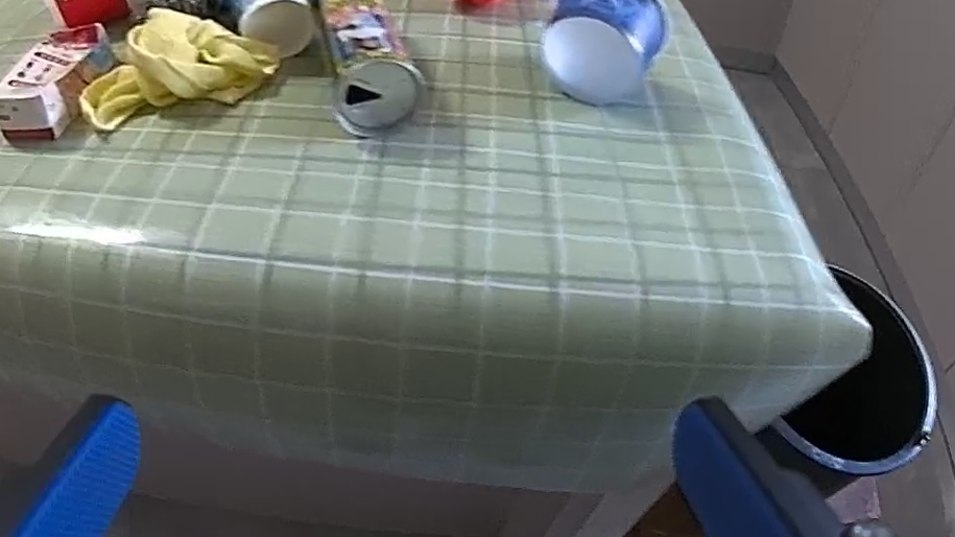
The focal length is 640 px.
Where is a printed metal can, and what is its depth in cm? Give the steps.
Pixel: (368, 51)
Endpoints: (331, 57), (402, 44)
Apparent size = sqrt((402 - 331)^2 + (57 - 44)^2) = 72 px
True size ≈ 4.1 cm
Distance from the camera = focal length * true size / apparent size = 640 * 4.1 / 72 = 36.4 cm
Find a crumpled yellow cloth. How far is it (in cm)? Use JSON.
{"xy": [184, 67], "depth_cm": 37.5}
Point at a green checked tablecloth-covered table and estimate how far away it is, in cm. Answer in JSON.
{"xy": [252, 239], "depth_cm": 31.1}
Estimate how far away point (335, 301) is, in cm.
29.4
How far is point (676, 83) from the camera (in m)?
0.412
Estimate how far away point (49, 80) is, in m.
0.373
